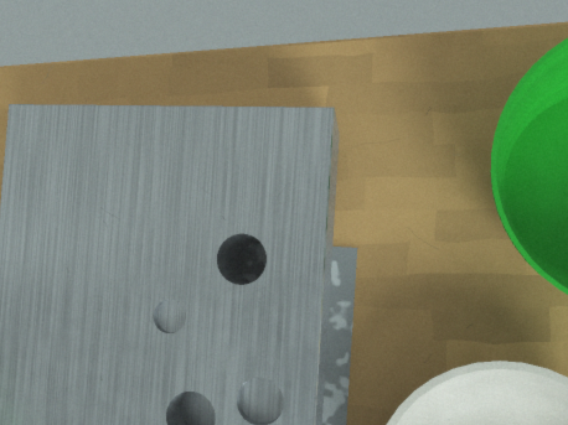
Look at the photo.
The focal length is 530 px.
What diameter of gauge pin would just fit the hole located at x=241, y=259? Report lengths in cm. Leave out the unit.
2.0
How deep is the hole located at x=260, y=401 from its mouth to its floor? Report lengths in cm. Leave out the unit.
0.5
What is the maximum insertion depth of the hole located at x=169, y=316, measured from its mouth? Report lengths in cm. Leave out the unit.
0.4
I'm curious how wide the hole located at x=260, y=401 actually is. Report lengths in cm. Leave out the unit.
1.8
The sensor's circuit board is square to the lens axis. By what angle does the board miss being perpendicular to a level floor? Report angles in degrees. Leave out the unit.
78
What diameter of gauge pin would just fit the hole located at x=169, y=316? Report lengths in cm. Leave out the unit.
1.4
